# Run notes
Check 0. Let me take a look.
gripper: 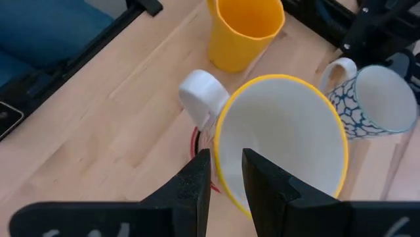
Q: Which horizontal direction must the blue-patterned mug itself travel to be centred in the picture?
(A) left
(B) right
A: A
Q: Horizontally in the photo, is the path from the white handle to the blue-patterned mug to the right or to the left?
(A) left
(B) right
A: B
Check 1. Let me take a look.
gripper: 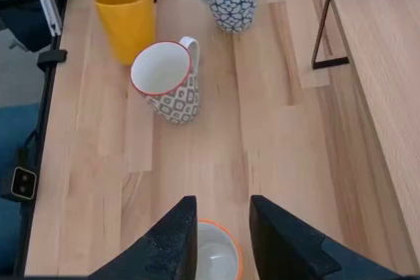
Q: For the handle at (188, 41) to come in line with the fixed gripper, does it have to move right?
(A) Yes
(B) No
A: A
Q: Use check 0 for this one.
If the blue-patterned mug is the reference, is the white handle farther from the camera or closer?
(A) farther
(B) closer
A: B
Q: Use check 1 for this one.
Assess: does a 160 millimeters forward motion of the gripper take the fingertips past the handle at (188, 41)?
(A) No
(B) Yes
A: A
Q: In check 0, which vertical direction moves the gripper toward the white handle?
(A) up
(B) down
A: A
